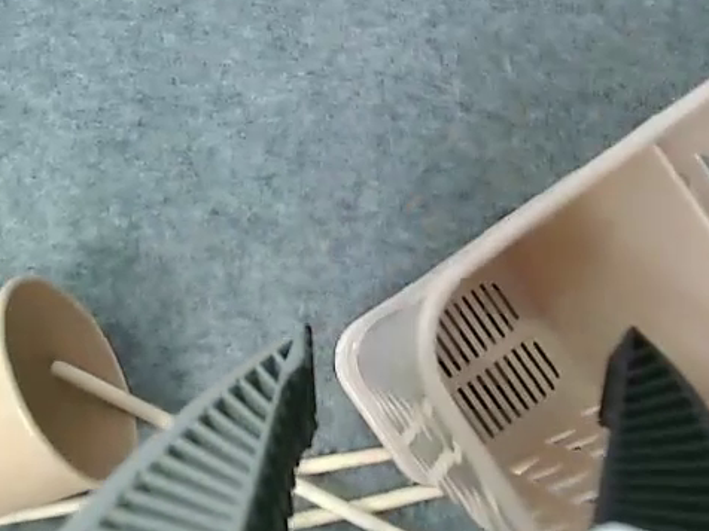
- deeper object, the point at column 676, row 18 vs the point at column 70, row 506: the point at column 676, row 18
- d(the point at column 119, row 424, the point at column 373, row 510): 101 mm
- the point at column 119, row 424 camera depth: 256 mm
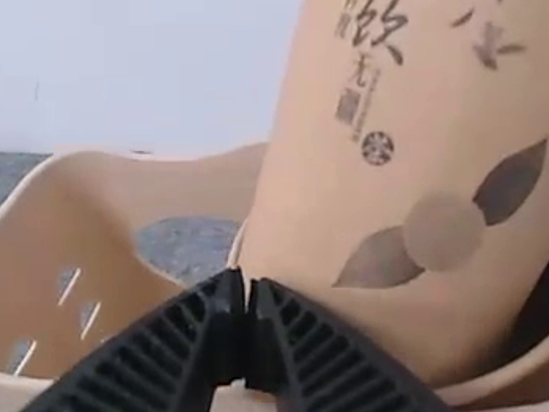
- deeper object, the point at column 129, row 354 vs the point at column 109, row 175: the point at column 109, row 175
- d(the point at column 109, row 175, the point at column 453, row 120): 129 mm
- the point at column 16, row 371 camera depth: 206 mm
